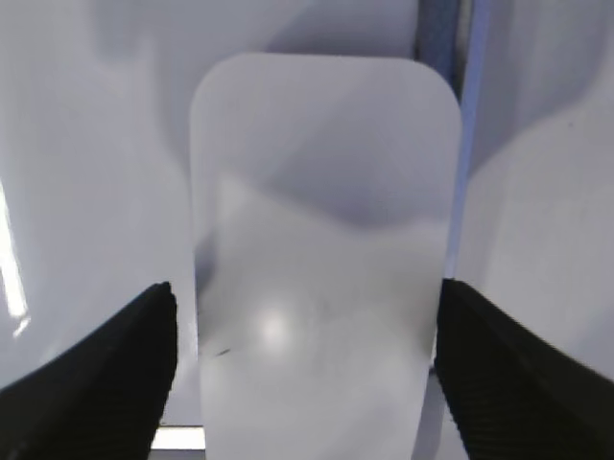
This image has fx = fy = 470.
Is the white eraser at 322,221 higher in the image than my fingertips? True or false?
True.
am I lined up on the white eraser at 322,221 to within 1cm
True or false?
False.
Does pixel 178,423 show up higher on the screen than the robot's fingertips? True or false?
False.
